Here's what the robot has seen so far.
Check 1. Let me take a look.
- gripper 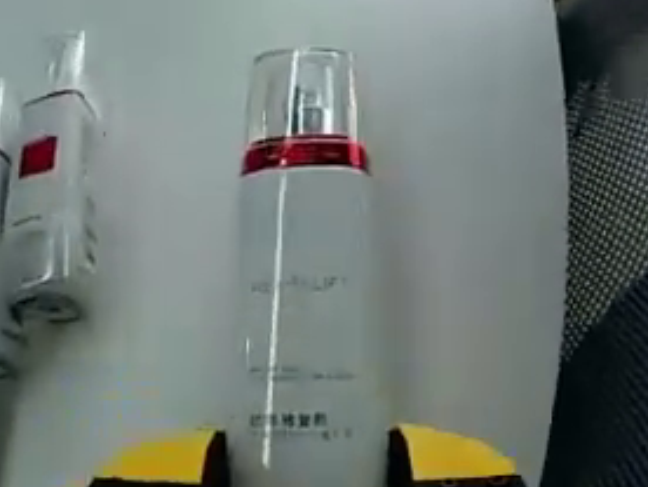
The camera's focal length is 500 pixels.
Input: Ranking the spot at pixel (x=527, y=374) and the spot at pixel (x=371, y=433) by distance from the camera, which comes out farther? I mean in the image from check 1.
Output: spot at pixel (x=527, y=374)
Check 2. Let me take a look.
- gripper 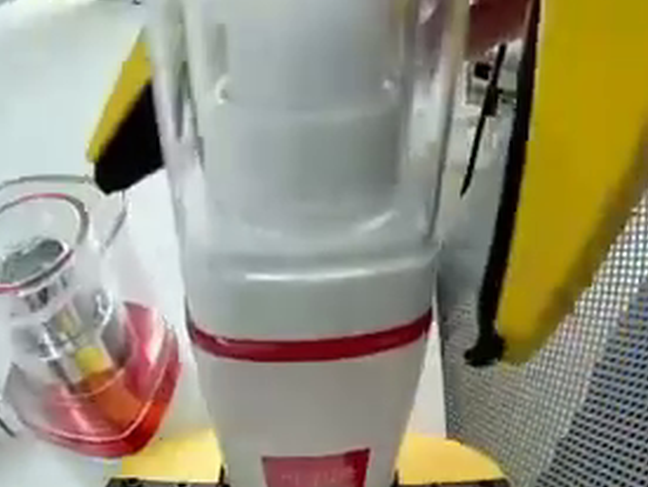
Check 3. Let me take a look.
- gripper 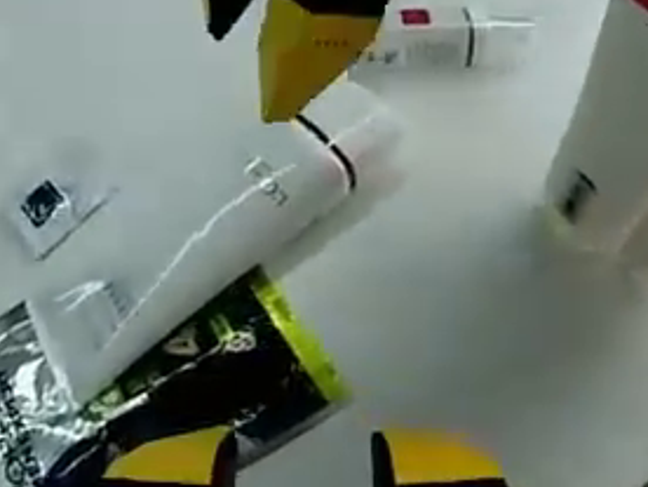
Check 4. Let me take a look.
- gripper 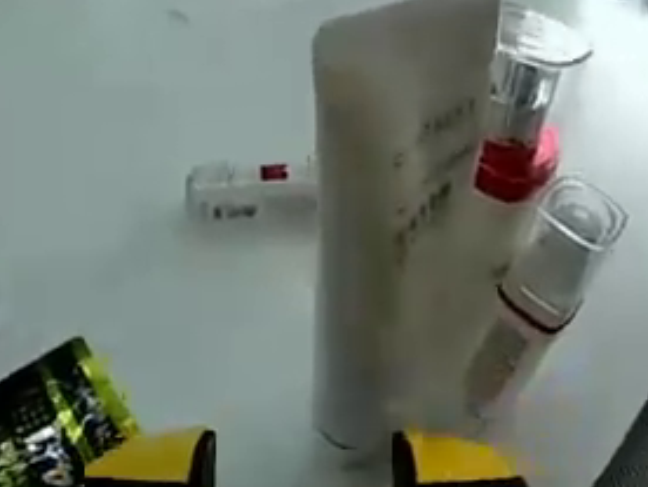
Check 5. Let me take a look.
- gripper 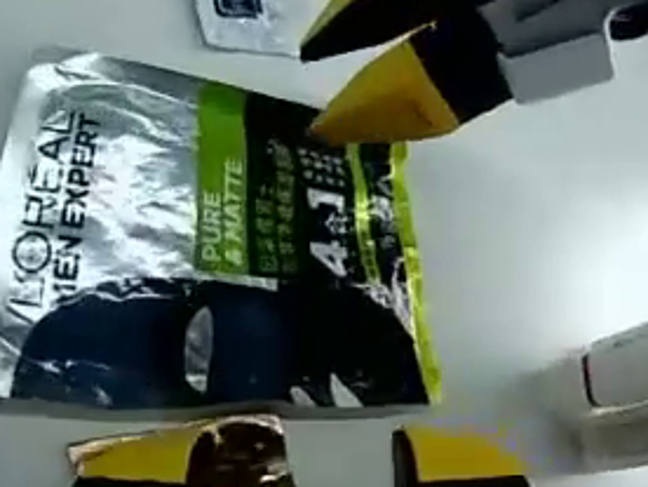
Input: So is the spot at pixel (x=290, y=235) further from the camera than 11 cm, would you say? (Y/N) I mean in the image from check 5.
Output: Y
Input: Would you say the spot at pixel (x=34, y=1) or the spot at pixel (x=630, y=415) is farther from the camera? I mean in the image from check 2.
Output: spot at pixel (x=34, y=1)
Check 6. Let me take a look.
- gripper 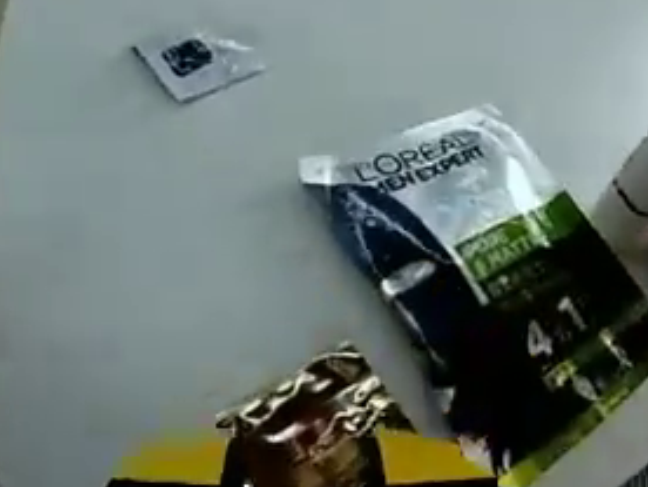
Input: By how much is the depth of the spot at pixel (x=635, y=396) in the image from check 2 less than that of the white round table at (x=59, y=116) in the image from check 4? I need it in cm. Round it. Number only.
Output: 21
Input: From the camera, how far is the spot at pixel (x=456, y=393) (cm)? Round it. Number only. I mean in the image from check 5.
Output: 19
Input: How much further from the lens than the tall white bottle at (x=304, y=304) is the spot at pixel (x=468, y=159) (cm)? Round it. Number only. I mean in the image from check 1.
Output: 6
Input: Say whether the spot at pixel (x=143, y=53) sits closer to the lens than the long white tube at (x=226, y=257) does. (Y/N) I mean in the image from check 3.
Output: N
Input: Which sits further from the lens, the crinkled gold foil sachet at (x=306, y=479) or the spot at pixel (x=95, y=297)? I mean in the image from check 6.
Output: spot at pixel (x=95, y=297)
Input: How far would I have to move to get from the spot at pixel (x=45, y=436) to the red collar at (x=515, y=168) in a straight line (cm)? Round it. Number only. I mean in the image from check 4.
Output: 22
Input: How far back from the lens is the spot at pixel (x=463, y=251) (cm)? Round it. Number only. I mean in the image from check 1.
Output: 16
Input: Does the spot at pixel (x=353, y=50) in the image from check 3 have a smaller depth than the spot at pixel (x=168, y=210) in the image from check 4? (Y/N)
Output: Y
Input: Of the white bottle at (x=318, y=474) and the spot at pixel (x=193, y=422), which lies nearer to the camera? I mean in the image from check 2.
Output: white bottle at (x=318, y=474)
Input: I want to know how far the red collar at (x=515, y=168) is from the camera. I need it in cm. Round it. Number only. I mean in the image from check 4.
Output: 14
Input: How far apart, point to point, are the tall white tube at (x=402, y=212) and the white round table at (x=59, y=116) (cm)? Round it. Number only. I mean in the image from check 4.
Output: 39
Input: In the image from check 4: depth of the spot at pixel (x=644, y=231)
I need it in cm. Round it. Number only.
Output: 31
